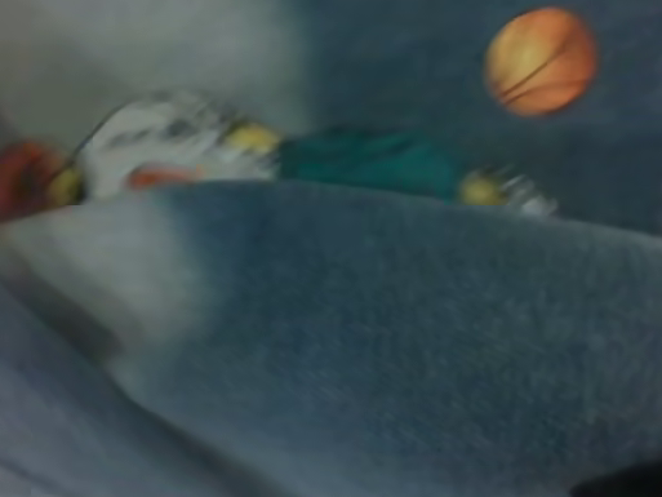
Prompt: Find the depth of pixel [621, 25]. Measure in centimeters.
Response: 21.7

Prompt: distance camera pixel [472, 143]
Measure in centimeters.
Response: 22.1

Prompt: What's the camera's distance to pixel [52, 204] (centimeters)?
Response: 23.7

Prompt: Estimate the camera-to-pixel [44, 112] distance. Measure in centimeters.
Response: 23.6

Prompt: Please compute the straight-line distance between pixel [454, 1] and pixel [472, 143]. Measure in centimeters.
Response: 4.1

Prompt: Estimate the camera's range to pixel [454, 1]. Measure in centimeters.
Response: 22.2

